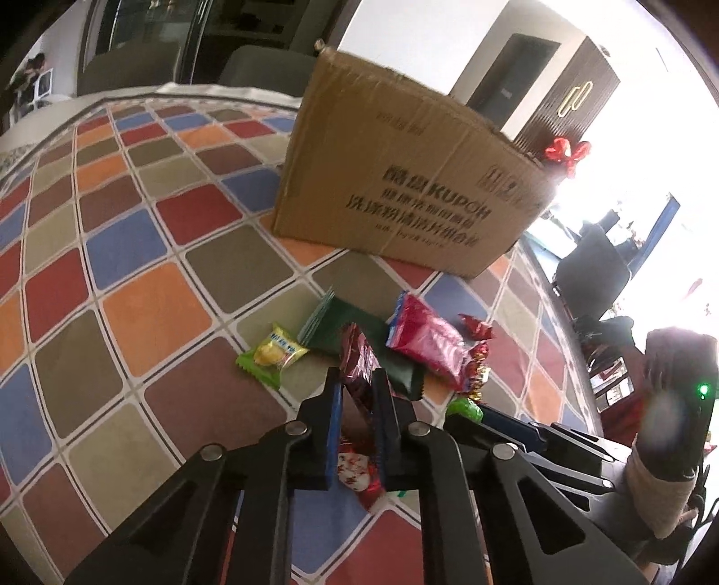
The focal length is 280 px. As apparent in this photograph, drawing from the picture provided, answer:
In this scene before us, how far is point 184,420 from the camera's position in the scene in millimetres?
125

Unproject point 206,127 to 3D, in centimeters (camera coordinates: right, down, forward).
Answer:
(-21.9, -26.2, 29.9)

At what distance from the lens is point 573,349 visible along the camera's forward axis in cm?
33.2

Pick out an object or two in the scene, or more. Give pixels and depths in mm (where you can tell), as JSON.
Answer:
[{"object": "striped Costa biscuit packet", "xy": [357, 356]}, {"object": "yellow-green sweet", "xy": [274, 353], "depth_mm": 153}]

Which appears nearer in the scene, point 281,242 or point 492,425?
point 492,425

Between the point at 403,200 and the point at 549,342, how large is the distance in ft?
0.93

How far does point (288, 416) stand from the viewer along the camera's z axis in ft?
0.50

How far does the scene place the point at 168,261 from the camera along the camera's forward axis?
0.17 metres

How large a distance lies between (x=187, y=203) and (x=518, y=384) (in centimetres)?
36.9

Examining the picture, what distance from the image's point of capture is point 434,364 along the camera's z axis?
0.19m

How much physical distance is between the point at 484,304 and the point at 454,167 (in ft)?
0.55

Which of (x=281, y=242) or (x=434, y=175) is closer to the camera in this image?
(x=434, y=175)

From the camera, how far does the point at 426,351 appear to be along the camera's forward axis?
0.19 m

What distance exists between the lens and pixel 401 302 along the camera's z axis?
0.21m

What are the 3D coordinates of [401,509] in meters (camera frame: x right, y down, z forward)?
(0.029, 0.129, 0.140)

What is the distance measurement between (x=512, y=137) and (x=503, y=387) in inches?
104.27

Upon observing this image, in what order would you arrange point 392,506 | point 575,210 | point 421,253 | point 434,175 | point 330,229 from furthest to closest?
1. point 575,210
2. point 421,253
3. point 330,229
4. point 434,175
5. point 392,506

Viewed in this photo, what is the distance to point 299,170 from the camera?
6.73 inches
